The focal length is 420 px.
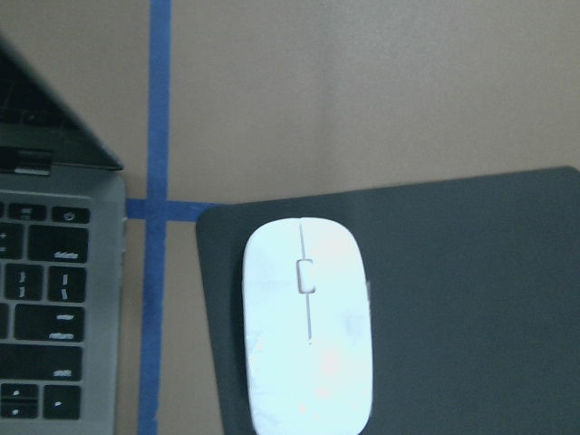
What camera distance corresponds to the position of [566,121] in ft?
0.73

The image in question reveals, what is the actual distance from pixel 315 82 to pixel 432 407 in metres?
0.18

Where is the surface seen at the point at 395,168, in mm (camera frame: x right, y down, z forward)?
(54, -26, 215)

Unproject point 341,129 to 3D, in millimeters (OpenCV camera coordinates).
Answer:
(26, -45, 211)

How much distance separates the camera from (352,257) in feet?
0.67

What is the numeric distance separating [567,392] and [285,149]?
0.20 meters

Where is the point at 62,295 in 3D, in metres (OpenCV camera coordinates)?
(-0.104, 0.035, 0.191)

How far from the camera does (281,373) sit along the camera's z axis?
19.8cm

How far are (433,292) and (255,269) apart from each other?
9.5 centimetres

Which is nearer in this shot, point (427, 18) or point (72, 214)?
point (72, 214)

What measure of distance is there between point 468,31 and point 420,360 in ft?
0.56

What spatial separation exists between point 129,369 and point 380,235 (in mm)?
141

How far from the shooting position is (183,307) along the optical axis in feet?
0.68

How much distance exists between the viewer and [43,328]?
7.49 inches

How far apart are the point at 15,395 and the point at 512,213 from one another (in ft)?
0.85

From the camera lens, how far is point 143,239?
20.3 centimetres

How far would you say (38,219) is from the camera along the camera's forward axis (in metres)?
0.19

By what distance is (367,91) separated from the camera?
21.1cm

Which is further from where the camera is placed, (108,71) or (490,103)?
(490,103)

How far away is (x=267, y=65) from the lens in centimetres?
20.5
